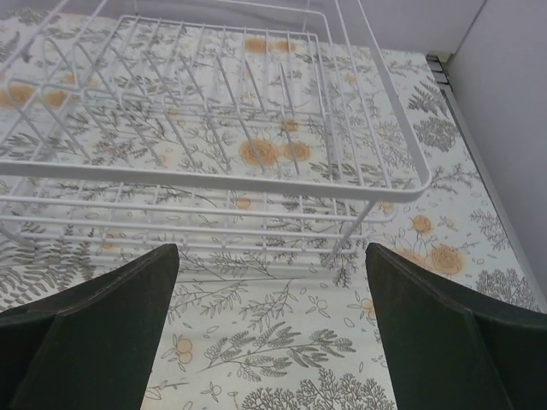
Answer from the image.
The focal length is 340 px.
Of the flowery cloth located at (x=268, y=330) and the rack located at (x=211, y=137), the one closer to the gripper's fingertips is the flowery cloth.
